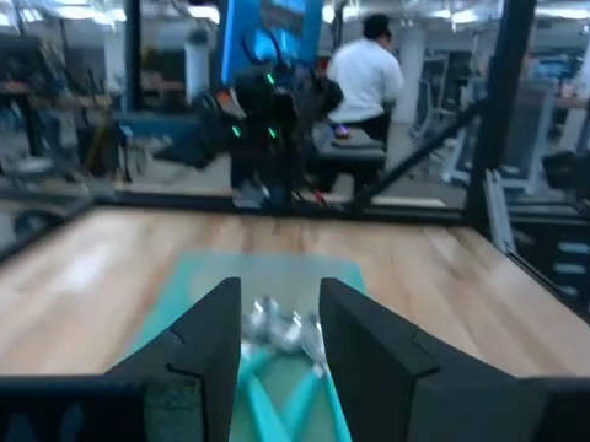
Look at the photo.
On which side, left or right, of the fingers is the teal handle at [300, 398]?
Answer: right
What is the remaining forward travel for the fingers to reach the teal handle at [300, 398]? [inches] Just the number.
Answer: 5.7
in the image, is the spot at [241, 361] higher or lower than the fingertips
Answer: lower
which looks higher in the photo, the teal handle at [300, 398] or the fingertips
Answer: the fingertips
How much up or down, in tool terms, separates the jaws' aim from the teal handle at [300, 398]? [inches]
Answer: 6.9 down
